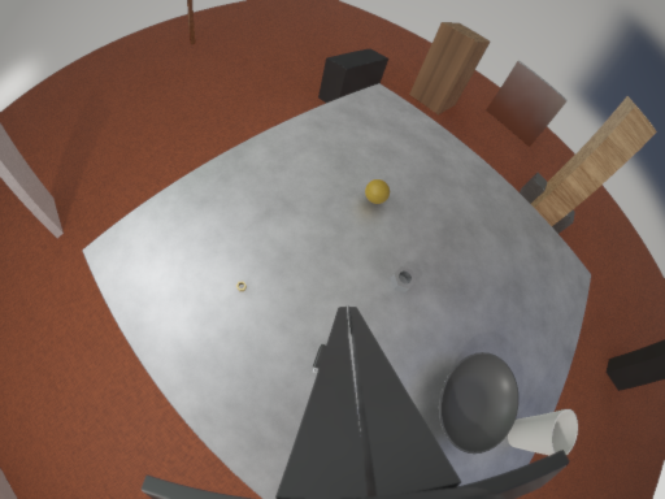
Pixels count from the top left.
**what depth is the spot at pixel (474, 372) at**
37.4 centimeters.

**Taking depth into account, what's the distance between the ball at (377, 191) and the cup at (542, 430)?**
45.3 centimeters.

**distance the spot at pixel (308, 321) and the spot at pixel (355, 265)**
11.1 centimeters.

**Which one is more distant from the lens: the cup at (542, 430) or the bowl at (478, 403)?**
The bowl.

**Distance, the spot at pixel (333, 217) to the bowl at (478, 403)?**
37.7 centimeters.

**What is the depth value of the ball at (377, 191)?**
45.8 centimeters.

